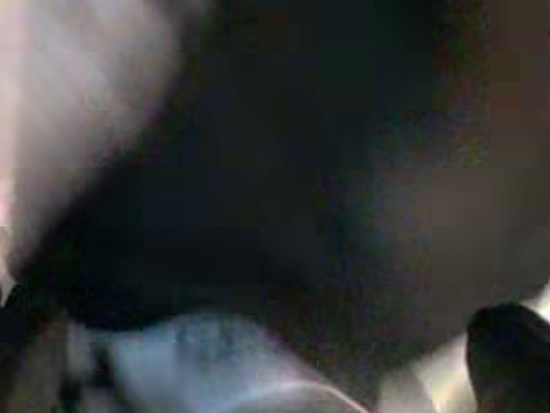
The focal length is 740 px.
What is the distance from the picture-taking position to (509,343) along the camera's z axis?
93 millimetres

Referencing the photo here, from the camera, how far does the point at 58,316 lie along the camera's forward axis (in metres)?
0.098

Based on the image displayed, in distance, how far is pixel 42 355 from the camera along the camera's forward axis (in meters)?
0.090

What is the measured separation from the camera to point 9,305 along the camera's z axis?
0.095m

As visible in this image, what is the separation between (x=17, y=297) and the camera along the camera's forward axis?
0.316 feet
